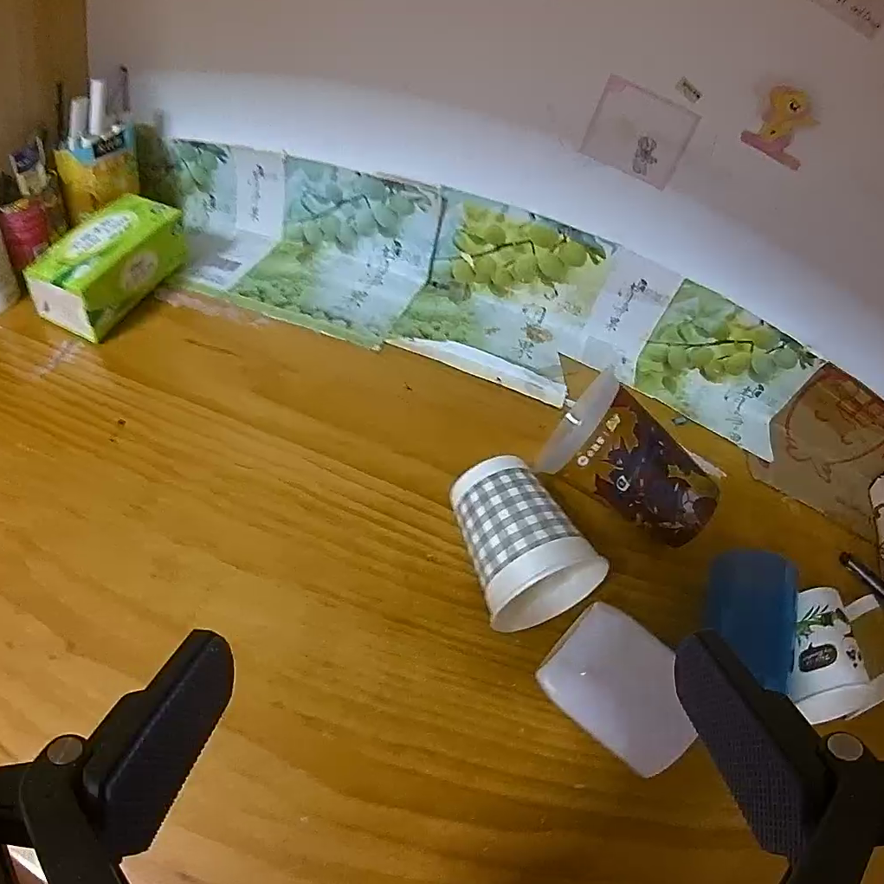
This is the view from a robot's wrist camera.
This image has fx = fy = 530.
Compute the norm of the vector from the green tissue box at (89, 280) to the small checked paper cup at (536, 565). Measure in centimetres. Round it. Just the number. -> 38
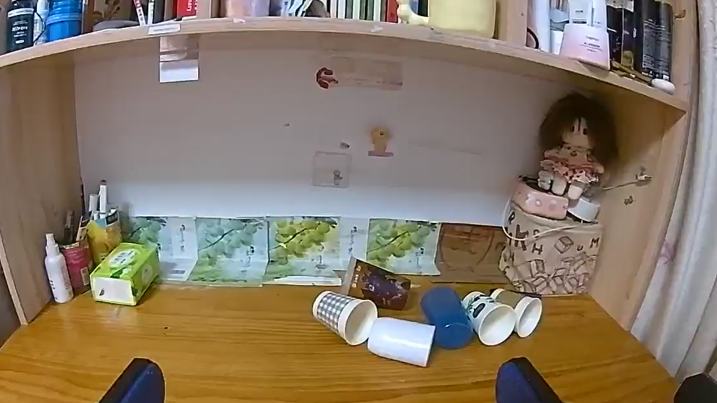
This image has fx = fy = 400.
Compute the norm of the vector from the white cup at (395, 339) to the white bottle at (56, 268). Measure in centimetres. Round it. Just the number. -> 60
